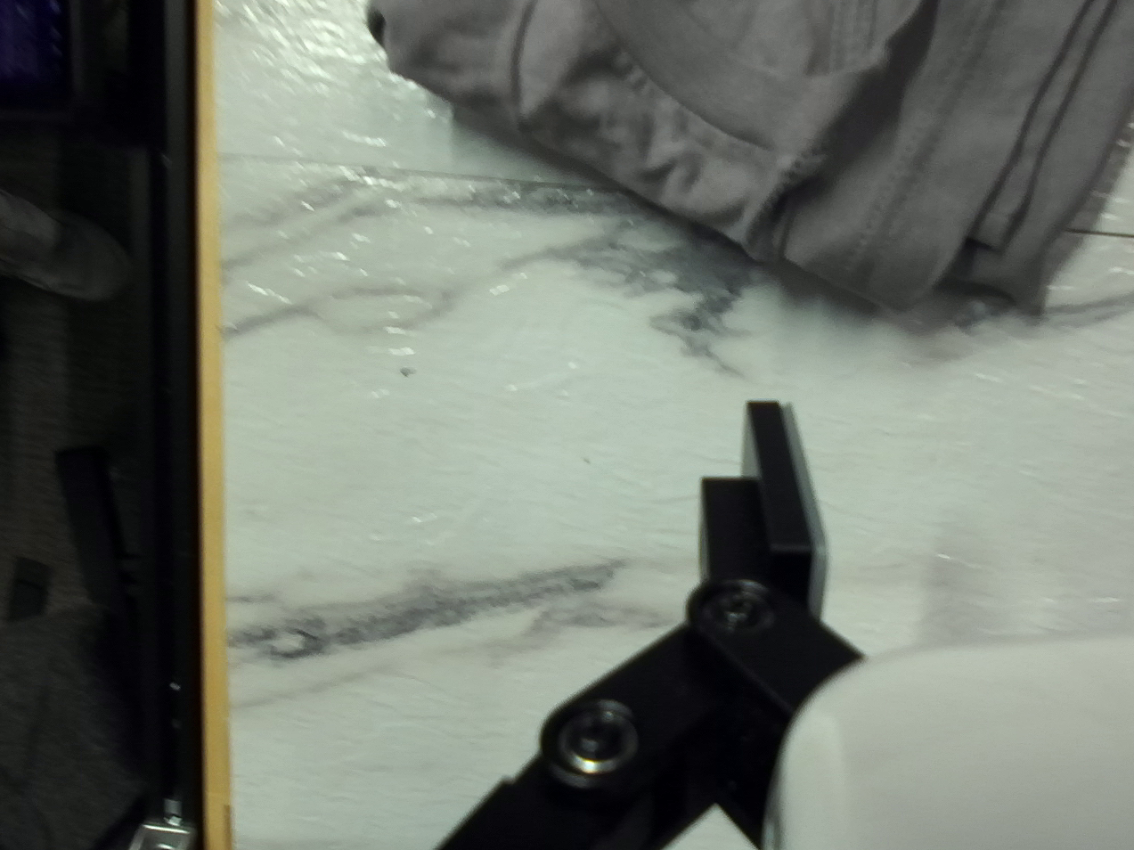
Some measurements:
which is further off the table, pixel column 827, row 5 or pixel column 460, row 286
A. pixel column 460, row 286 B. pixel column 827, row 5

B

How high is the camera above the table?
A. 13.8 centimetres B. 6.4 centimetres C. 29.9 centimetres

C

